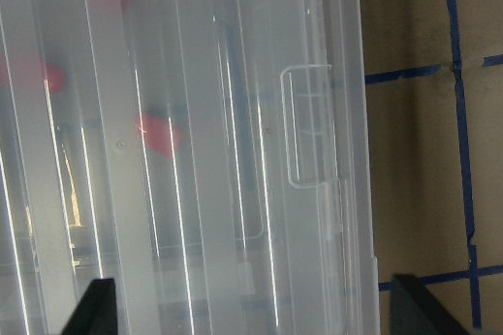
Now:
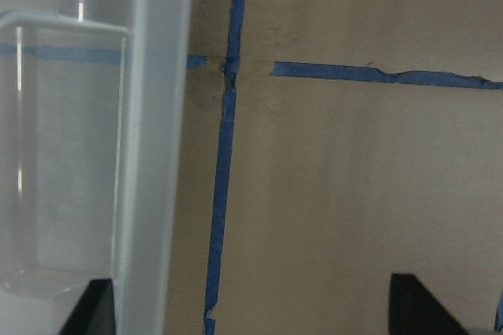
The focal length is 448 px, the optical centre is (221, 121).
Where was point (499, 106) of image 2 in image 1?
out of view
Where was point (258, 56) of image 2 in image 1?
[473, 56]
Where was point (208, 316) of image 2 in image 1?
[470, 243]
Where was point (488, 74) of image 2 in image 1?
out of view
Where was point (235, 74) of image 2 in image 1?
[460, 70]
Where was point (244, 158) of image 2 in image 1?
[476, 124]
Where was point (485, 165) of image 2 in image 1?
out of view
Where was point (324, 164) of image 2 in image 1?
out of view
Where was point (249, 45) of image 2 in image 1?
[466, 51]
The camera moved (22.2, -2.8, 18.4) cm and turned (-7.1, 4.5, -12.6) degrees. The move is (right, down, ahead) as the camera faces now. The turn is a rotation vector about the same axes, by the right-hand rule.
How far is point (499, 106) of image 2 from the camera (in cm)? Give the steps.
Match in image 1: out of view, so can't triangulate
Depth by eye: about 32.0 cm
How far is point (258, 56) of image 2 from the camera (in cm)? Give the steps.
Match in image 1: (473, 56)
Lens distortion: small
Without the rotation = (473, 56) rotated by (7.1, -4.5, 12.6) degrees = (446, 54)
Shift in x = 446 - 258 = 188 px
Pixels from centre = 446 - 221 = 225 px
Depth = (focal length * move right - pixels from centre * move ahead) / shift = (448 * 22.2 - 225 * 18.4) / 188 = (9945.6 - 4140) / 188 = 5805.6 / 188 = 30.9 cm
